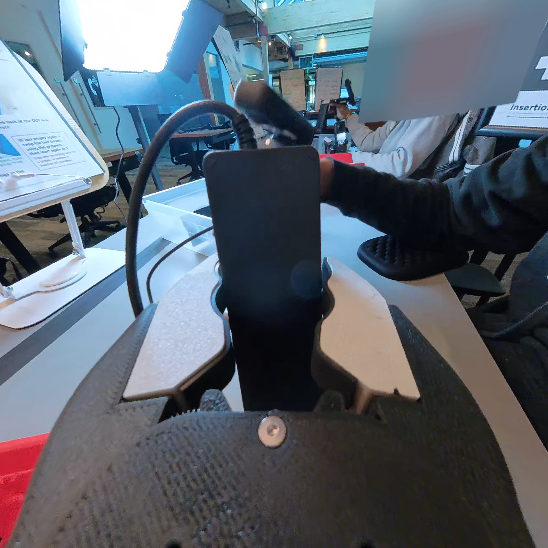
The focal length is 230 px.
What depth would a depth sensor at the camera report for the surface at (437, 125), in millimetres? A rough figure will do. 787
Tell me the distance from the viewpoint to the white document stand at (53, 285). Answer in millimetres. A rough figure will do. 423
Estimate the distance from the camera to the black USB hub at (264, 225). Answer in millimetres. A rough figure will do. 94
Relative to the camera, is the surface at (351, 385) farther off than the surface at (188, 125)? No
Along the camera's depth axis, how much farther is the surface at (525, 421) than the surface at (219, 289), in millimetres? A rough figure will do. 109
